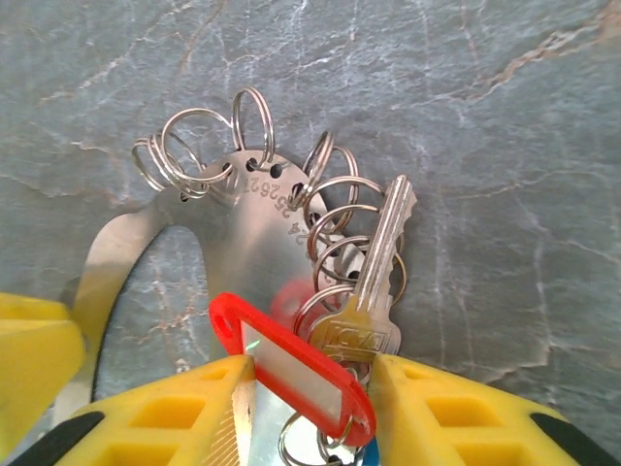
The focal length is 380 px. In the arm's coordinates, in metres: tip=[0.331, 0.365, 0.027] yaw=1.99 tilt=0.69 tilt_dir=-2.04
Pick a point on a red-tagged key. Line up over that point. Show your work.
Red-tagged key: pixel (292, 364)
Spot straight below the gripper: (315, 372)
Gap right in the image ≈ 0.000 m
Gap up in the image ≈ 0.004 m
Image right, in the arm's axes = (cos(yaw), sin(yaw)) = (cos(1.99), sin(1.99)) = (-0.407, 0.913)
Image up, in the arm's axes = (-sin(yaw), cos(yaw)) = (-0.913, -0.407)
Move = gap right × image right + gap up × image up = 0.000 × (-0.407, 0.913) + 0.004 × (-0.913, -0.407) = (-0.004, -0.002) m
Goal = tip + move = (0.331, 0.365) + (-0.004, -0.002) = (0.327, 0.363) m
Length of the move = √((-0.004)² + (-0.002)²) = 0.004 m
Lined up before moving (within 0.02 m)? 0.004 < 0.02, so yes
